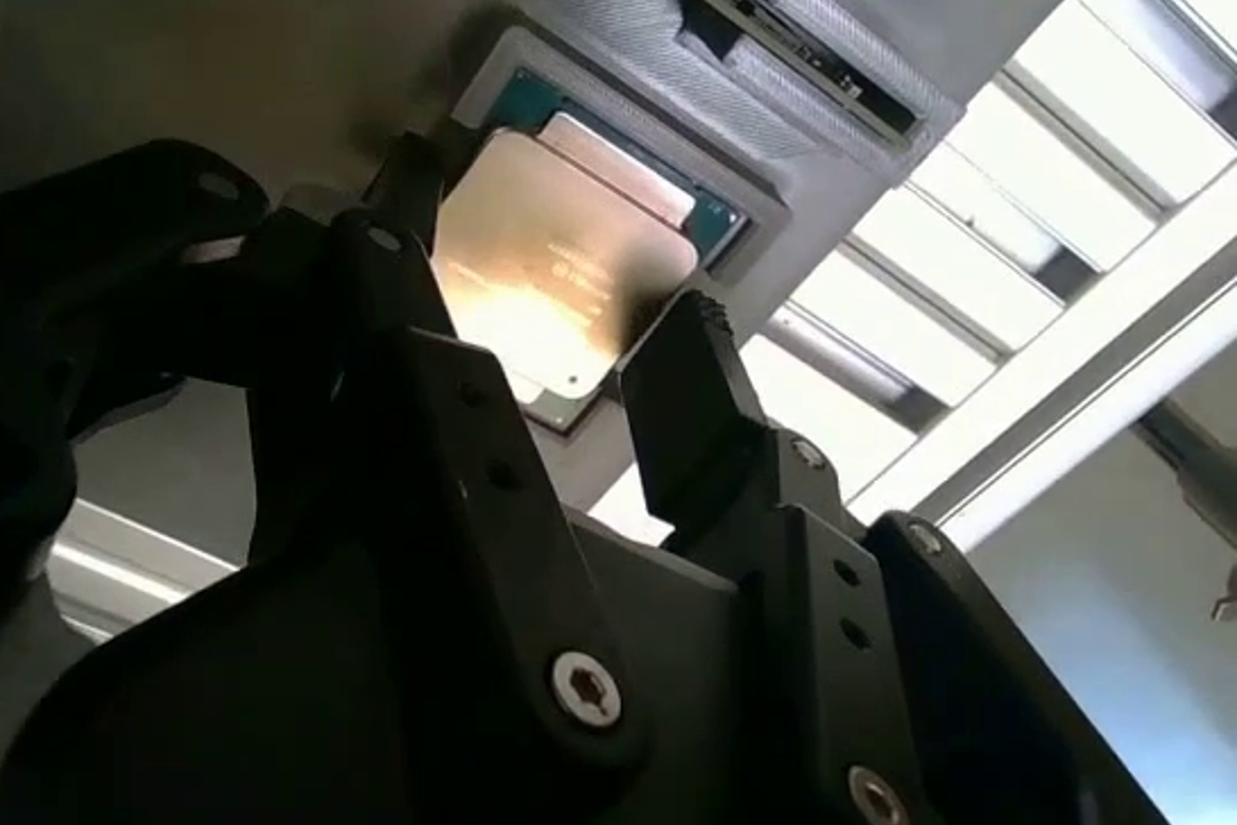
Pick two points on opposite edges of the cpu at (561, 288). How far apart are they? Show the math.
Real size ≈ 4.2 cm
Edges: (447, 197), (631, 345)
Apparent size = √((631 − 447)² + (345 − 197)²) = 236 px
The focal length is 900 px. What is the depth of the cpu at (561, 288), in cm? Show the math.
Depth = focal length × real size / apparent size = 900 × 4.2 / 236 = 16.0 cm
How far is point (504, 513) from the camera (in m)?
0.075
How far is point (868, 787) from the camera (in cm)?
6.6
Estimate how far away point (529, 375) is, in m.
0.160
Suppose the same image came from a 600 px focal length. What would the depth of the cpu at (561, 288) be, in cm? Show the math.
Depth = focal length × real size / apparent size = 600 × 4.2 / 236 = 10.7 cm
